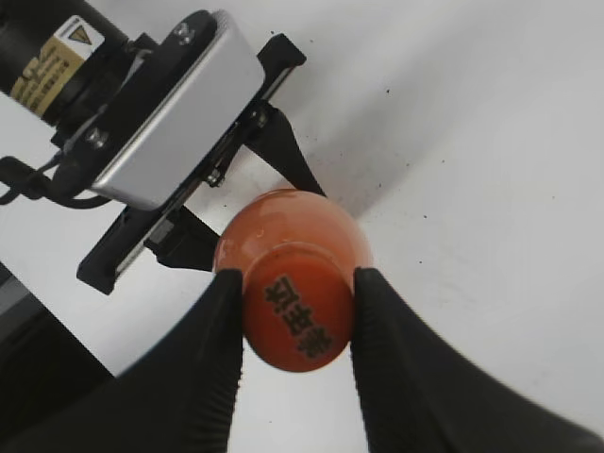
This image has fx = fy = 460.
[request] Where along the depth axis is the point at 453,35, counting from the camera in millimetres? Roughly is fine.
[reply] about 342mm
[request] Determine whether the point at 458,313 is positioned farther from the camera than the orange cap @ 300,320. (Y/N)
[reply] Y
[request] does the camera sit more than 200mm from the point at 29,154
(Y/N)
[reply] Y
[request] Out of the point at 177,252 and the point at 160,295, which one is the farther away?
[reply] the point at 160,295
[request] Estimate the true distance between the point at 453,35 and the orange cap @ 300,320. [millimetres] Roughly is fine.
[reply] about 298mm
